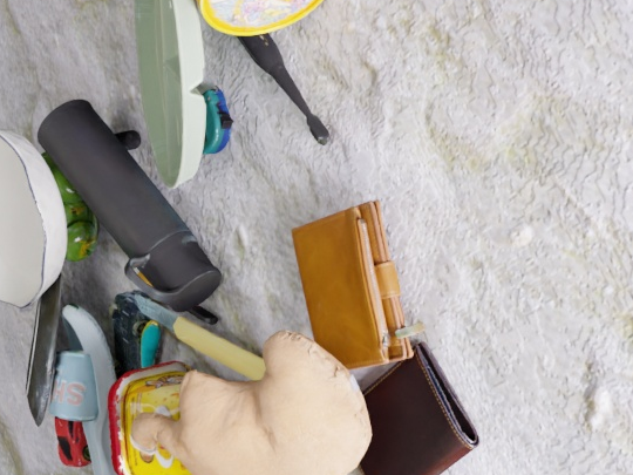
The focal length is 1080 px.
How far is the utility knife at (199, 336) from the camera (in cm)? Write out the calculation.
Edges: (133, 299), (265, 371)
Actual span parallel to the image plane ≈ 14.4 cm
Span in the image = √((265 − 133)² + (371 − 299)²) = 150 px
Depth = focal length × actual span / span in the image = 1080 × 14.4 / 150 = 103.7 cm
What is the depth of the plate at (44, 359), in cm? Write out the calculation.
Edges: (56, 279), (36, 424)
Actual span parallel to the image plane ≈ 16.6 cm
Span in the image = √((56 − 36)² + (424 − 279)²) = 146 px
Depth = focal length × actual span / span in the image = 1080 × 16.6 / 146 = 122.8 cm
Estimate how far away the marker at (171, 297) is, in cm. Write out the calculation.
Edges: (133, 275), (221, 277)
Actual span parallel to the image plane ≈ 8.9 cm
Span in the image = √((221 − 133)² + (277 − 275)²) = 88 px
Depth = focal length × actual span / span in the image = 1080 × 8.9 / 88 = 109.2 cm
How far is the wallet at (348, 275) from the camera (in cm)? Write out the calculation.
Edges: (329, 216), (377, 367)
Actual span parallel to the image plane ≈ 13.0 cm
Span in the image = √((377 − 329)² + (367 − 216)²) = 158 px
Depth = focal length × actual span / span in the image = 1080 × 13.0 / 158 = 88.9 cm
